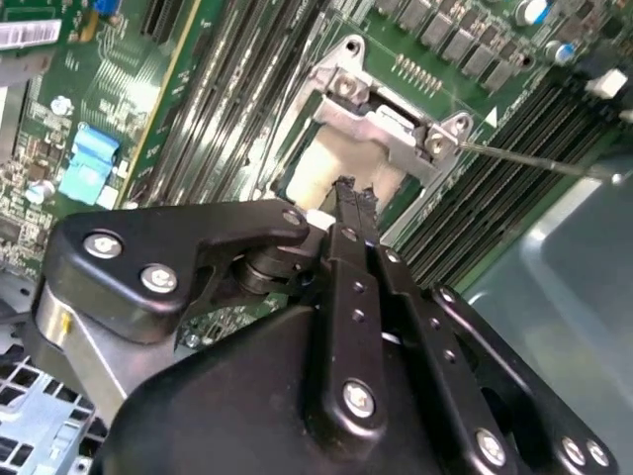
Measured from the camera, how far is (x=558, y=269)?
171 millimetres

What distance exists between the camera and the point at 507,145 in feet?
0.548

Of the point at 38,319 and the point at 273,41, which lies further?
the point at 273,41

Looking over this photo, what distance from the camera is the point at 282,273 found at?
0.366 feet

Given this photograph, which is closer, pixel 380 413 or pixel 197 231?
pixel 380 413

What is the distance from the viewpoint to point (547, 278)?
17.3 centimetres

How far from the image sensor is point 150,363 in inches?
2.61

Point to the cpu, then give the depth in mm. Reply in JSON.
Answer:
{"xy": [331, 163], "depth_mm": 168}

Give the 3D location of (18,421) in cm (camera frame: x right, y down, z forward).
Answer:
(-16.6, 10.4, 21.8)

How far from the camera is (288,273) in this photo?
0.112 metres

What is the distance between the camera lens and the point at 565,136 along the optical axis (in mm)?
165

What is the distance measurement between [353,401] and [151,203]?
14.9 cm

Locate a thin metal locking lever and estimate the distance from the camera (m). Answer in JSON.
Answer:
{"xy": [534, 163], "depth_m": 0.125}

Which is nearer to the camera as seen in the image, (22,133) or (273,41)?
(273,41)

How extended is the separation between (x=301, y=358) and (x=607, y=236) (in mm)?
151

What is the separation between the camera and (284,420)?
6.0 centimetres

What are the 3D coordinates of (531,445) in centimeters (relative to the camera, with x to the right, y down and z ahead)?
(4.6, 4.5, 8.3)

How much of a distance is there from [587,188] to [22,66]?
0.226 metres

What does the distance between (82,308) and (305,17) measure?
12.8 centimetres
